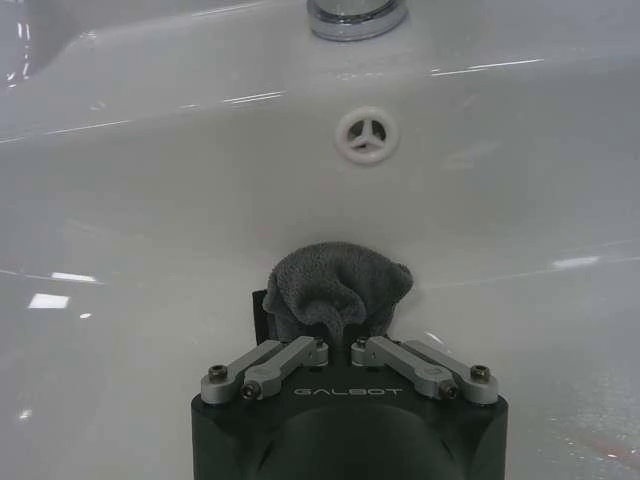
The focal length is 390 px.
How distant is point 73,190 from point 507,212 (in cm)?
23.0

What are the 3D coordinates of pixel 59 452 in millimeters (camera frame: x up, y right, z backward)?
(-125, -152, -229)

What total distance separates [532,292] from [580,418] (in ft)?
0.208

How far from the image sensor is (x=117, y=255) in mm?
228

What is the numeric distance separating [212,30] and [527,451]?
0.269m

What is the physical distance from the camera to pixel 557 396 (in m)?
0.190

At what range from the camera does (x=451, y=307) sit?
21.5cm

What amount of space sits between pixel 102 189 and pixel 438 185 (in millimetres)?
177

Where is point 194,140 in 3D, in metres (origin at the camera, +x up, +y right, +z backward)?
(0.050, -0.059, -0.191)

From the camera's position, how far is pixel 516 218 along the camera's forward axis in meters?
0.198

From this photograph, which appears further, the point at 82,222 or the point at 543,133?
the point at 82,222

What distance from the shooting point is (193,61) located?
20.4cm

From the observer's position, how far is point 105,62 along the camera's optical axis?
0.214 metres

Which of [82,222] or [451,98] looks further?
[82,222]

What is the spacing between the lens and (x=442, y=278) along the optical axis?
0.217 metres

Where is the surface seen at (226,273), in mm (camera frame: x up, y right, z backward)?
(-18, -52, -228)

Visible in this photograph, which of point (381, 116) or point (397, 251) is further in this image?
point (397, 251)

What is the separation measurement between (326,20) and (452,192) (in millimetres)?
103

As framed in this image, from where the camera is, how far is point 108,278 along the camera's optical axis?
0.238m

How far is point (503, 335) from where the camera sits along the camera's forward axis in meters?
0.206

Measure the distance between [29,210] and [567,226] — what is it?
290 mm
